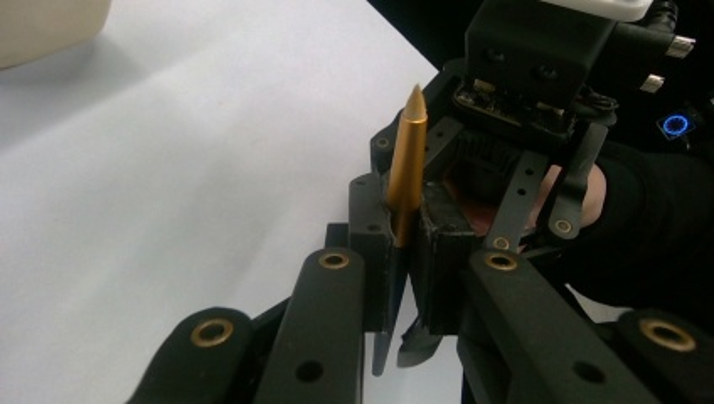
depth of point (169, 85)
In metres, please. Answer: 0.21 m.
depth check: point (273, 223) beyond the pen at (404, 169)? Answer: Yes.
Answer this for the image: point (364, 224) closer to the camera than point (167, 197)? Answer: Yes.
Quick one: depth of point (169, 202) in metres? Answer: 0.18 m.
Please compute the straight-line distance between the pen at (404, 169) and point (273, 223). In metres, please. Answer: 0.14 m.
